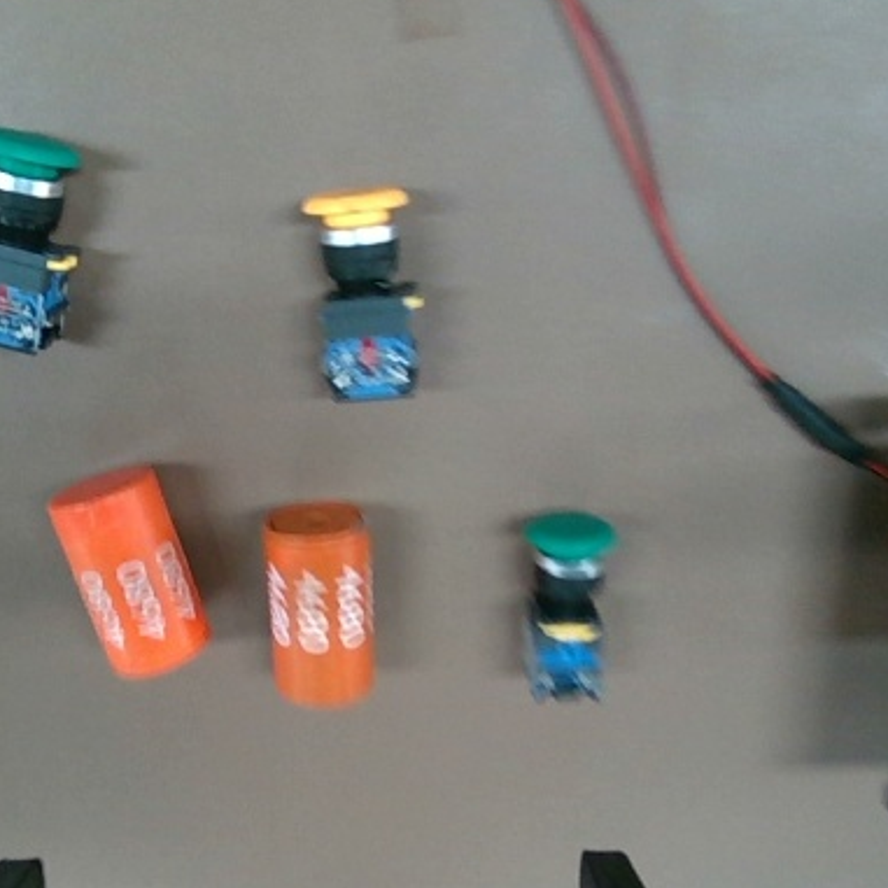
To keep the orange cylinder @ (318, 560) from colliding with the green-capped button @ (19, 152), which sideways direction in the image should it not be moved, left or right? left
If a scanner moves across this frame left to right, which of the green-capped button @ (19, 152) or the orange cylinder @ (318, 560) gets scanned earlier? the green-capped button
